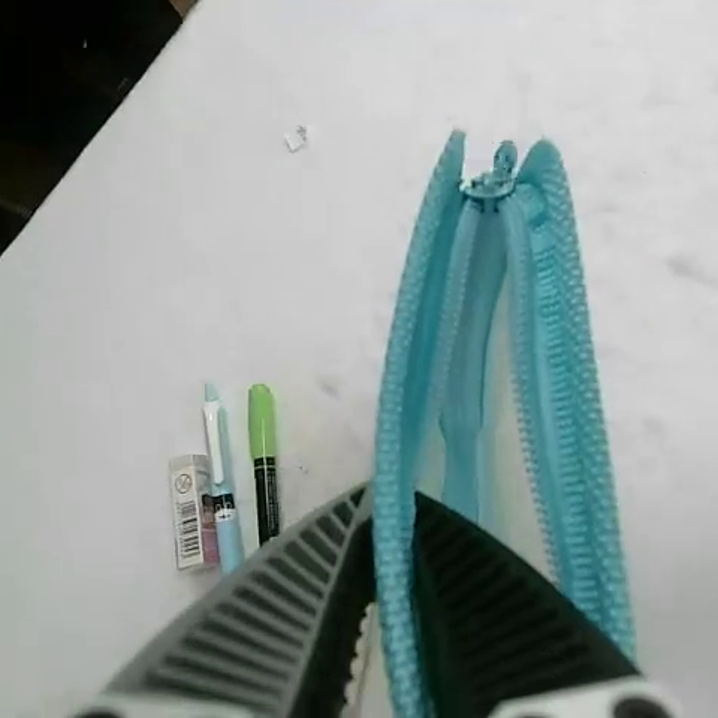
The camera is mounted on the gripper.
the eraser breadth: 0.8 in
longest side of the eraser: 2.3 in
est. distance the blue pen located at column 220, row 482 to the green marker located at column 261, row 462: 1.0 in
